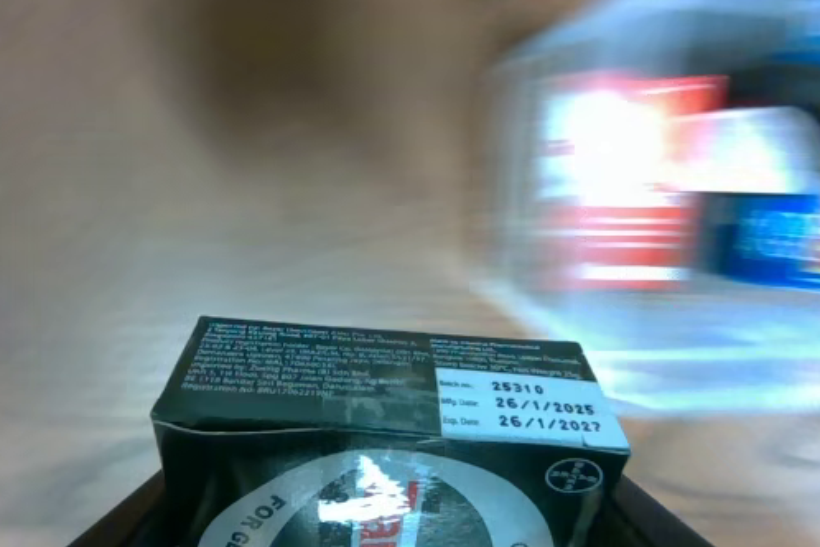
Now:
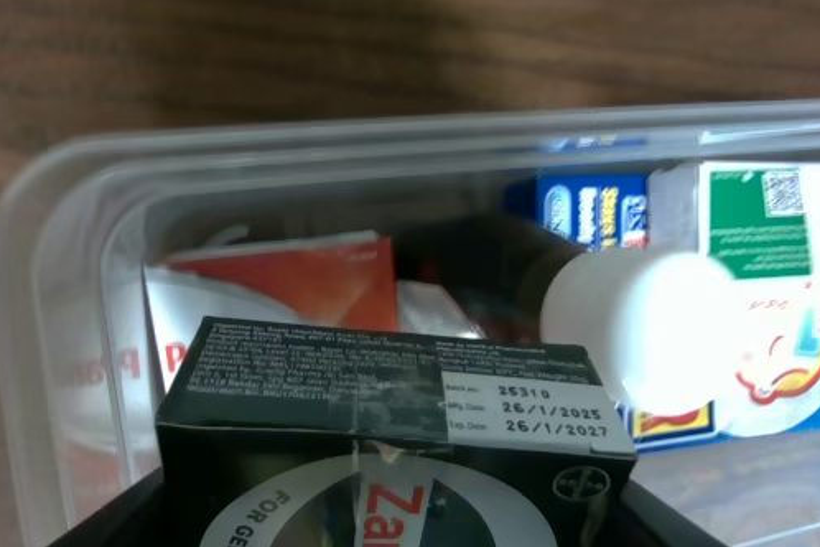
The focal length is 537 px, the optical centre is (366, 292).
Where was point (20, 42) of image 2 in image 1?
out of view
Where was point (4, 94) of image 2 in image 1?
out of view
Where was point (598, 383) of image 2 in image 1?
on the gripper
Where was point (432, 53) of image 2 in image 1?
out of view
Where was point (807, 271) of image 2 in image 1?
out of view
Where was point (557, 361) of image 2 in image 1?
on the gripper
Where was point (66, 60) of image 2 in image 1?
out of view
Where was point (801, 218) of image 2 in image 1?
out of view
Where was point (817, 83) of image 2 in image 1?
out of view
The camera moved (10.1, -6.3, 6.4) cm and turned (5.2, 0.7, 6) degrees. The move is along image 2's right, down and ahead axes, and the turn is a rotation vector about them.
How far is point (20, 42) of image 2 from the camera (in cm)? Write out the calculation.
In image 1: out of view, so can't triangulate
Estimated depth ≈ 15.8 cm
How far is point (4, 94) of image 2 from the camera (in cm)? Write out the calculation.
In image 1: out of view, so can't triangulate
Estimated depth ≈ 15.8 cm
